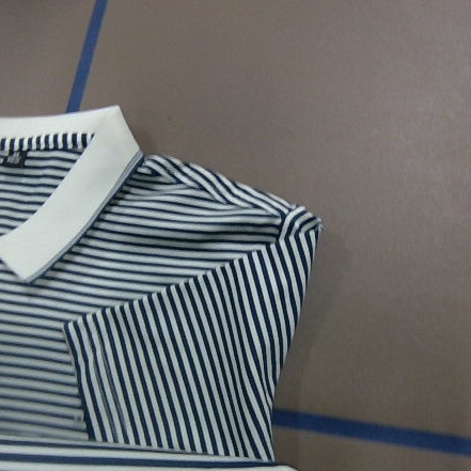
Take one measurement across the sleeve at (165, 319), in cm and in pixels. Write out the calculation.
Actual span ≈ 11.4 cm
Endpoints: (97, 311), (291, 335)
Span in pixels = √((291 - 97)² + (335 - 311)²) = 195 px
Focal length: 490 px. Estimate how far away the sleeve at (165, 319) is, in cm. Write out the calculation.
Depth = focal length · actual span / span in pixels = 490 · 11.4 / 195 = 28.6 cm
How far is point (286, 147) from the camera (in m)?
0.326
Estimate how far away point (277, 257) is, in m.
0.285
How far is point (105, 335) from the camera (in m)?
0.284
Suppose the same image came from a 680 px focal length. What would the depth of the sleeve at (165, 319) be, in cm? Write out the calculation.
Depth = focal length · actual span / span in pixels = 680 · 11.4 / 195 = 39.8 cm
